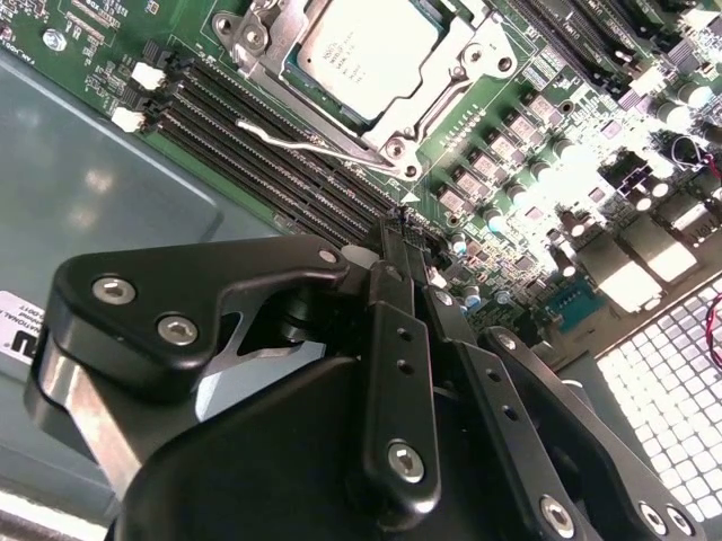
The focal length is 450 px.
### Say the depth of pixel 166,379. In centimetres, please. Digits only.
7

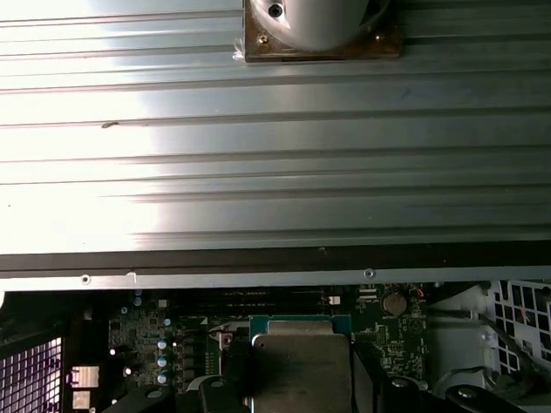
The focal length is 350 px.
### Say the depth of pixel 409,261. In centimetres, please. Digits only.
16

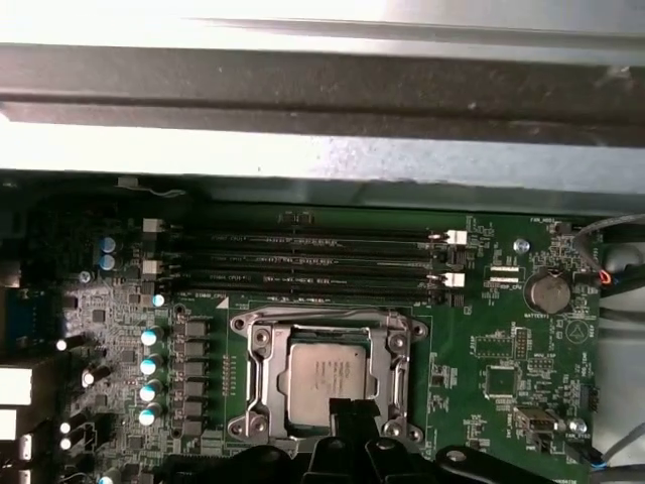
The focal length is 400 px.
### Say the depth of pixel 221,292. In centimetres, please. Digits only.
21

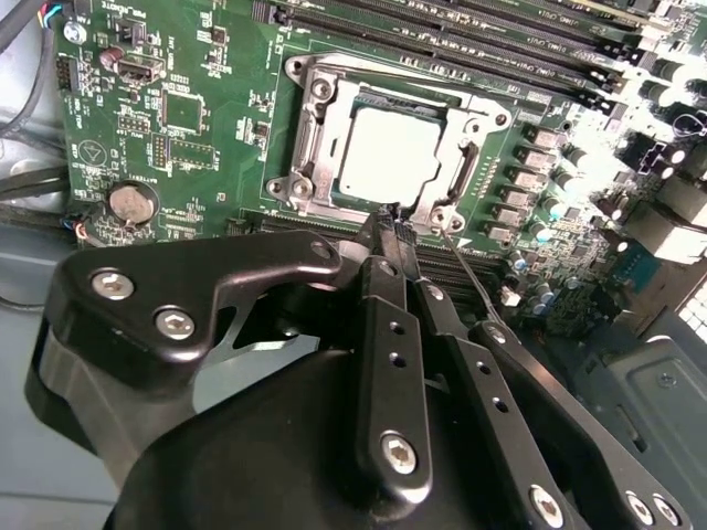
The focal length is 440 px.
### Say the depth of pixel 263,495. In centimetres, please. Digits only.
6

